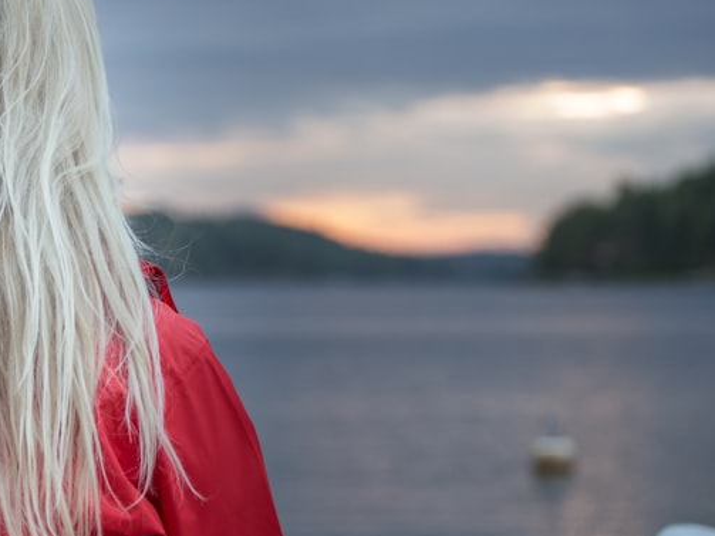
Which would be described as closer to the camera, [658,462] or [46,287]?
[46,287]

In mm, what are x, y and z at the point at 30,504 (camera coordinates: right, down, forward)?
(-429, 310, 1711)

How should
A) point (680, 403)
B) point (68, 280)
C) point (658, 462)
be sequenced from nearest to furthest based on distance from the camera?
point (68, 280)
point (658, 462)
point (680, 403)

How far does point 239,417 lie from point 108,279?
281 mm

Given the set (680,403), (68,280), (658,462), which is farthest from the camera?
(680,403)

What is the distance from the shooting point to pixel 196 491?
70.6 inches

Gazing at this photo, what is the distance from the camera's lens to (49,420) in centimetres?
168

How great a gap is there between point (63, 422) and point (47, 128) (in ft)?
1.29

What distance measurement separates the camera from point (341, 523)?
24.7 meters

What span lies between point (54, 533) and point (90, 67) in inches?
25.5

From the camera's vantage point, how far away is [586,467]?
35.3 meters

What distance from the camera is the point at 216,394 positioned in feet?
5.92

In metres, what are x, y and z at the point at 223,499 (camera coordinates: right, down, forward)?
(-0.19, 0.32, 1.82)

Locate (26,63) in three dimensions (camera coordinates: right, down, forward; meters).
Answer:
(-0.46, -0.28, 1.78)

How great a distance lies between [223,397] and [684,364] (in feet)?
250

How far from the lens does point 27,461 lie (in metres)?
1.70

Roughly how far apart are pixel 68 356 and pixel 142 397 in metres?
0.11

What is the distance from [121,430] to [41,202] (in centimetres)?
33

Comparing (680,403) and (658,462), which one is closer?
(658,462)

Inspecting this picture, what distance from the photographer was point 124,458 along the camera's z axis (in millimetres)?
1795

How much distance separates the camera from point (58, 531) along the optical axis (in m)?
1.73

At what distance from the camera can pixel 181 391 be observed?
5.78ft
